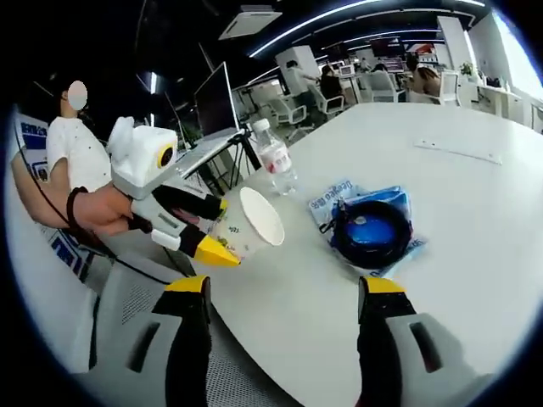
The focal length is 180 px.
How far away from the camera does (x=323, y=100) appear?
8.392 feet

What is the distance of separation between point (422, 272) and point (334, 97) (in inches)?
116.14

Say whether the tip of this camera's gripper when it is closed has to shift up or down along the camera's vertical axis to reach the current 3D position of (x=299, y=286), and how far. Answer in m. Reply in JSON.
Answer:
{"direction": "down", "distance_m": 0.063}

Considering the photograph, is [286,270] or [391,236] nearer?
[391,236]

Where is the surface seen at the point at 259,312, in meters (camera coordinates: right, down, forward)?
(-0.028, 0.154, 0.205)

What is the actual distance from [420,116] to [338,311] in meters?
0.77

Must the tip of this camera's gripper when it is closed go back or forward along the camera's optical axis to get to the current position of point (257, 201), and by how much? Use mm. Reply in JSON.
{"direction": "forward", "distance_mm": 72}

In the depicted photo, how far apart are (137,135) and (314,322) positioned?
0.28 m

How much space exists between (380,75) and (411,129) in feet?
7.19

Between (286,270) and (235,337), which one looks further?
(286,270)

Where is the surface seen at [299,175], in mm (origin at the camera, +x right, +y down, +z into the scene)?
(52, -59, 461)

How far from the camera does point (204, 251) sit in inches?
6.33

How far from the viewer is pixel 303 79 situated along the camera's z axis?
2.95m

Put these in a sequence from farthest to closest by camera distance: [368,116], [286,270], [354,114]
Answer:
[354,114] → [368,116] → [286,270]

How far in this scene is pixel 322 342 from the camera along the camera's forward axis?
146 mm

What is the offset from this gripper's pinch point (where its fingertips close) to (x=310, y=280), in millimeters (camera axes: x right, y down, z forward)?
(30, 55, 93)

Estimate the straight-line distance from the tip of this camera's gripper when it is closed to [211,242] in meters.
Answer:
0.09

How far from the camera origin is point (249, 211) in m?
0.17

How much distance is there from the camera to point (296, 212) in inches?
13.74

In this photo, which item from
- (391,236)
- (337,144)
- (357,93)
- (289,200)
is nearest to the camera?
(391,236)

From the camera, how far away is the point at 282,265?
0.852 ft

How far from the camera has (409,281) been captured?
15.6 cm

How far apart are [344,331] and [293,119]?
3157 millimetres

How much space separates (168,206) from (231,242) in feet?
0.36

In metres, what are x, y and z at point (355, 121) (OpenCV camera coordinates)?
(0.325, -0.333, 0.676)

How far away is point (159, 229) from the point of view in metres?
0.14
